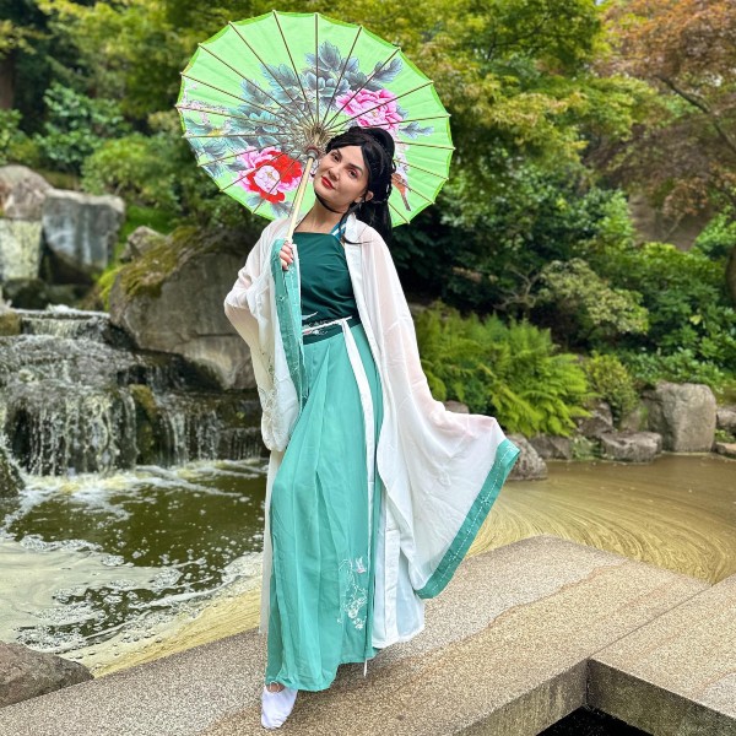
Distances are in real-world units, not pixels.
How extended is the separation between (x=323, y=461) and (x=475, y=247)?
9.00 m

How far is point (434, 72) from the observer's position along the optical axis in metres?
7.01

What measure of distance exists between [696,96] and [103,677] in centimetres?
1026

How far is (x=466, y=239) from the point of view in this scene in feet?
35.4

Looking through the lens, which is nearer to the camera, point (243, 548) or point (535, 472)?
point (243, 548)

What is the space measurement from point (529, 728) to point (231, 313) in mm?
1668

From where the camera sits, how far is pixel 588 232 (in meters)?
10.7

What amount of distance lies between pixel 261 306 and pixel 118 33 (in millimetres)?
8859

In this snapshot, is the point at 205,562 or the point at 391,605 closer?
the point at 391,605

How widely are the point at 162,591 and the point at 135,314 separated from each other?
221 inches

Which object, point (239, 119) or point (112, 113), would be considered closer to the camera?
point (239, 119)

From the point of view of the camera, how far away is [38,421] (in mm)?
7035

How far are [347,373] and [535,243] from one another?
8675 mm

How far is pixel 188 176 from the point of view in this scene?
9.50m

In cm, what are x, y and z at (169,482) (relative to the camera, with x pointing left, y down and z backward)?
(175, 102, -668)

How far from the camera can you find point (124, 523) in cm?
545

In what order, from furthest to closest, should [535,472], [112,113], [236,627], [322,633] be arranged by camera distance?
[112,113] → [535,472] → [236,627] → [322,633]

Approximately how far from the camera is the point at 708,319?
1058 cm

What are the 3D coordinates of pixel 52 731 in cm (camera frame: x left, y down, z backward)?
(90, 104, -216)

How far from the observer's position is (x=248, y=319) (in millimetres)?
2434

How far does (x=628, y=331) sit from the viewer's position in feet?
32.3

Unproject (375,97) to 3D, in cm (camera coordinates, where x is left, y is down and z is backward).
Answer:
(-3, -90, -251)

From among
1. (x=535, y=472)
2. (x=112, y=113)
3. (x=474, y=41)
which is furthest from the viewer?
(x=112, y=113)
